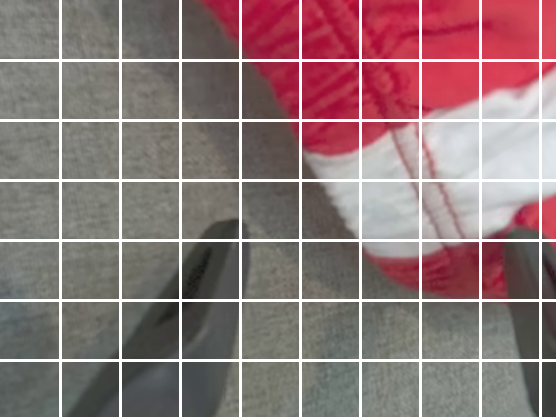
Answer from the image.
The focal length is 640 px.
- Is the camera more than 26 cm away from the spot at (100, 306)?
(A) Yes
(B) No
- B
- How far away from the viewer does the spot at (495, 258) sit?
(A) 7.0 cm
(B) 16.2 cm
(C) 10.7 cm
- C
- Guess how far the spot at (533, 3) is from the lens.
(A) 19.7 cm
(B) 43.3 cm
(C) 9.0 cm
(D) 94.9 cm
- C
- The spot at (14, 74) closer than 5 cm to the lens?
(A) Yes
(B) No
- B
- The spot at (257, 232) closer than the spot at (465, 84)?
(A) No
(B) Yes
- A
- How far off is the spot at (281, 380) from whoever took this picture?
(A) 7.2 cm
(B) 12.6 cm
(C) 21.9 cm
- B
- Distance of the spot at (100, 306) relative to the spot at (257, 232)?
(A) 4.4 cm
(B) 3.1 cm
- B
